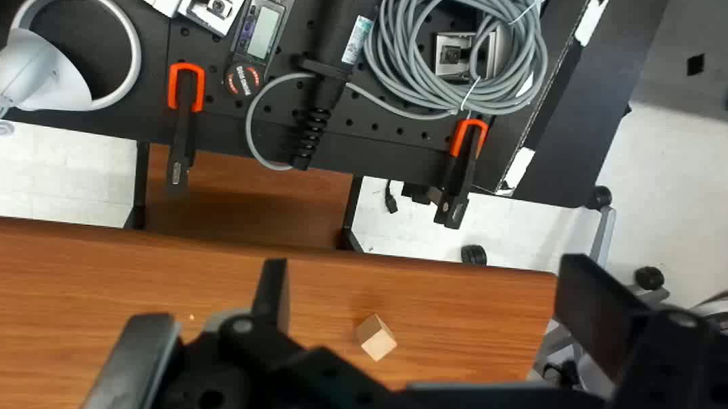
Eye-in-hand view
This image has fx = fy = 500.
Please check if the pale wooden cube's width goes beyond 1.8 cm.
Yes.
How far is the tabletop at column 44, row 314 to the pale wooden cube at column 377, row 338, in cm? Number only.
32.0
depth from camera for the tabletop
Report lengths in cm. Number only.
46.5
